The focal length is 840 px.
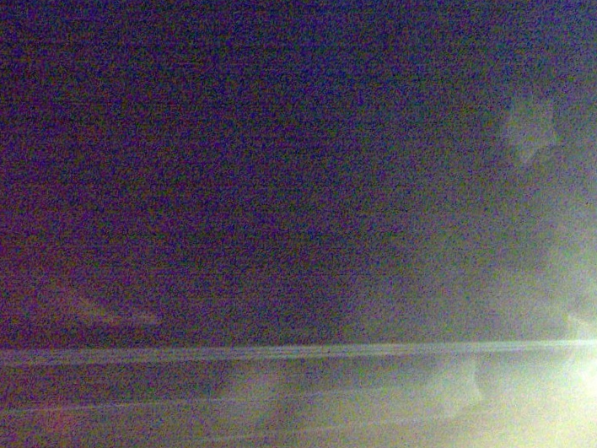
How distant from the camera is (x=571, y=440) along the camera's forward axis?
928 centimetres

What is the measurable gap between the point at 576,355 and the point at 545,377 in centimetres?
837

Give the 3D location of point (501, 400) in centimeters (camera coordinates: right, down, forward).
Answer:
(351, 292, 1398)

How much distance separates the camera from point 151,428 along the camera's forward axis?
429 inches

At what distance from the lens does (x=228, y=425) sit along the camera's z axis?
1083 centimetres

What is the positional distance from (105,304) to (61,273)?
1824 mm

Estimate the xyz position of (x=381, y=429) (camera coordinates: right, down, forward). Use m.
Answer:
(1.07, 2.53, 10.47)

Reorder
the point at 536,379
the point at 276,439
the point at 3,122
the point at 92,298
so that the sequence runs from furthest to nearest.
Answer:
the point at 3,122, the point at 92,298, the point at 536,379, the point at 276,439

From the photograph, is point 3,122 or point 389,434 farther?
point 3,122

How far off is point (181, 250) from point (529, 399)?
22.1 m

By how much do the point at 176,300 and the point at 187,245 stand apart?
7.41ft

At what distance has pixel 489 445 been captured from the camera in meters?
9.24

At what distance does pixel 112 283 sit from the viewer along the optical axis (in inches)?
1152

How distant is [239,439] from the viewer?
9761 millimetres

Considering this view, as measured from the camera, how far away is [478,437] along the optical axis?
9895 millimetres

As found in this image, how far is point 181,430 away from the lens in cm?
1050

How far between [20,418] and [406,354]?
13008mm

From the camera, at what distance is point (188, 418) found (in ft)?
38.8

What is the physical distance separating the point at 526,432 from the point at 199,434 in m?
4.08

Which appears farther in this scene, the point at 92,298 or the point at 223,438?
the point at 92,298

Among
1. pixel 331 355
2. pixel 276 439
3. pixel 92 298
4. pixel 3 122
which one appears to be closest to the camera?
pixel 276 439

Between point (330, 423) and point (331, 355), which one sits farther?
point (331, 355)

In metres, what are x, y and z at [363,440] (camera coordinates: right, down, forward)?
(0.77, 2.42, 9.49)
